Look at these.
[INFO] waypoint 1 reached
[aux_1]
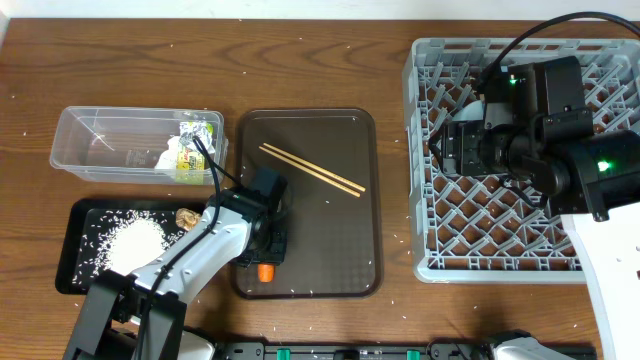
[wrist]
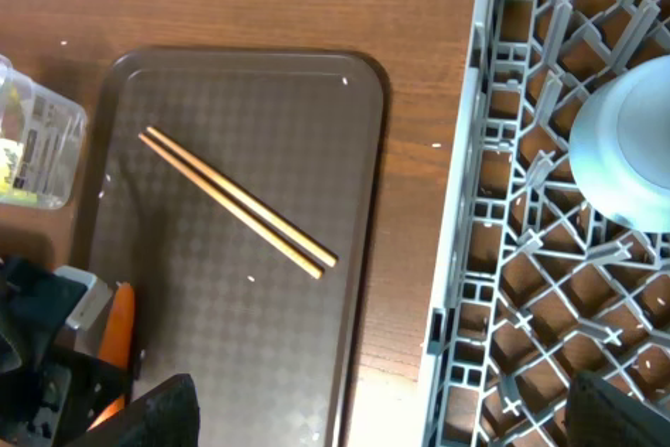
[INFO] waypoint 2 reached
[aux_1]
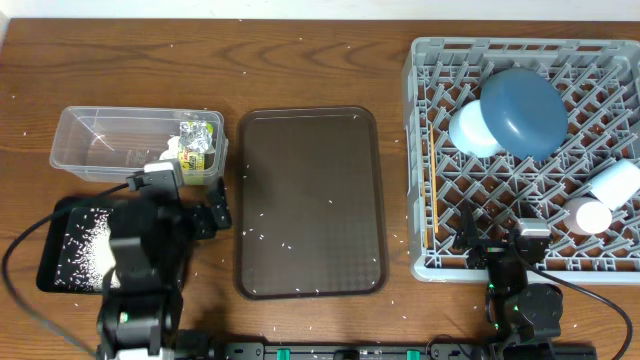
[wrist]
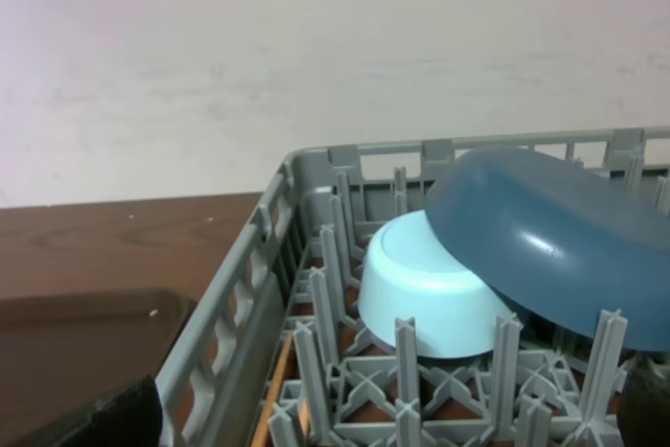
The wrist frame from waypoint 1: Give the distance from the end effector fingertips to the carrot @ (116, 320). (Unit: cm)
41.4

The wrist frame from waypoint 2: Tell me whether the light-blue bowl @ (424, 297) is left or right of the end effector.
right

